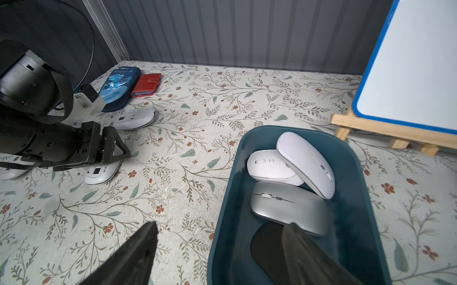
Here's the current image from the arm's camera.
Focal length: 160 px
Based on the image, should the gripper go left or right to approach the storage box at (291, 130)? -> right
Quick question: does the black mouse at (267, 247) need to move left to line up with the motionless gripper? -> yes
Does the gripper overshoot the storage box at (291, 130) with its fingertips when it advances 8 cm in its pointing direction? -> no
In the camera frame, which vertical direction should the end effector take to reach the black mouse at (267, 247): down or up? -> down
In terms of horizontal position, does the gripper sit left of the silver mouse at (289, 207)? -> yes
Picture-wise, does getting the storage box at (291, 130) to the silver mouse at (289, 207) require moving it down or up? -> down
